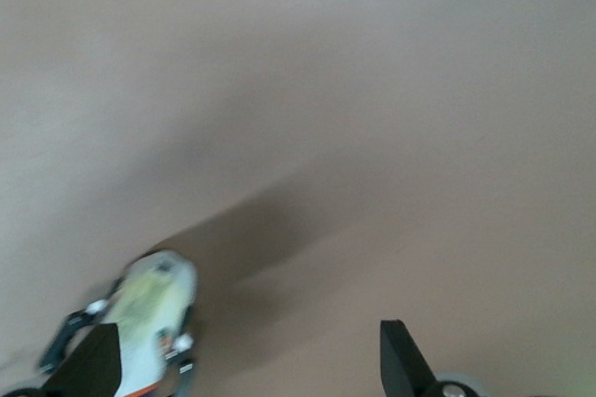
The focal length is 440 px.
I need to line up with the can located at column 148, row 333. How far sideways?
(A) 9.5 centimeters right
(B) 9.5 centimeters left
B
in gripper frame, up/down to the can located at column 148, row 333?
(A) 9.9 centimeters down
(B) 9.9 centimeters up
A
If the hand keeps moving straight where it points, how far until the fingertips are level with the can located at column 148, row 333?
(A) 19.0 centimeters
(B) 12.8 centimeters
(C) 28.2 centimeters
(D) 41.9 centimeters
A
